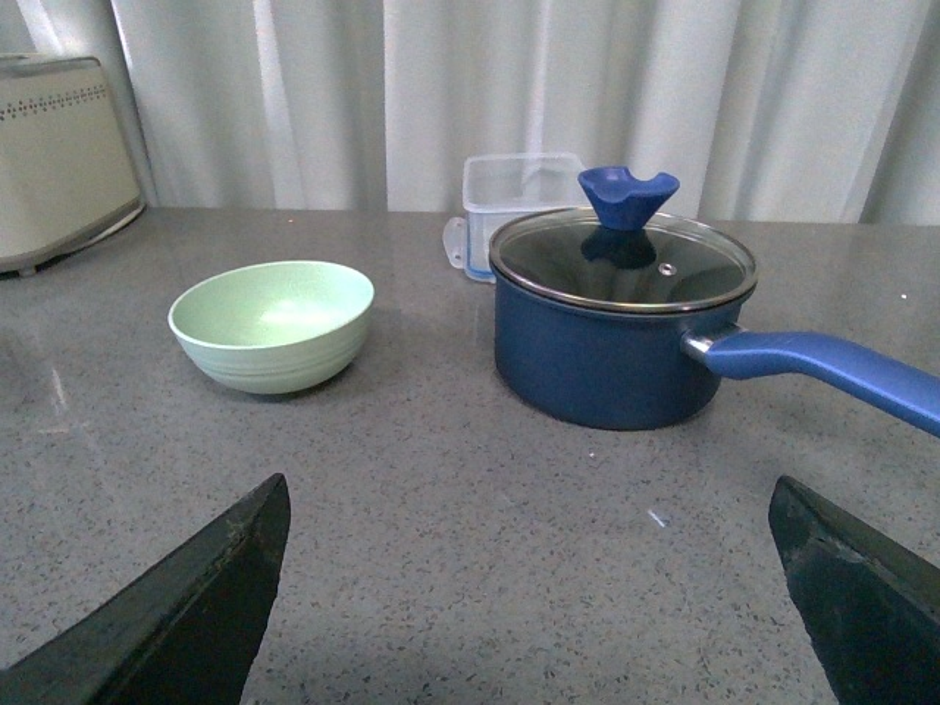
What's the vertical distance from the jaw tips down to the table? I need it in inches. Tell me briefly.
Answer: The fingertips are 6.2 in off the table.
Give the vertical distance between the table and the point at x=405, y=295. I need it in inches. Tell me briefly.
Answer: Relative to the table, the height of the point at x=405, y=295 is 0.0 in.
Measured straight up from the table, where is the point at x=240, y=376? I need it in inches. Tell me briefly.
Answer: Measured up from the table, the point at x=240, y=376 is at 1.3 in.
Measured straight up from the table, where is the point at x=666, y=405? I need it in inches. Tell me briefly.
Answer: Measured up from the table, the point at x=666, y=405 is at 0.8 in.
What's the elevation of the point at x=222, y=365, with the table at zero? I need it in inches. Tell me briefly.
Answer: The point at x=222, y=365 is 1.7 in above the table.
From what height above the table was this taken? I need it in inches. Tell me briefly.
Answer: The camera is 9.0 in above the table.
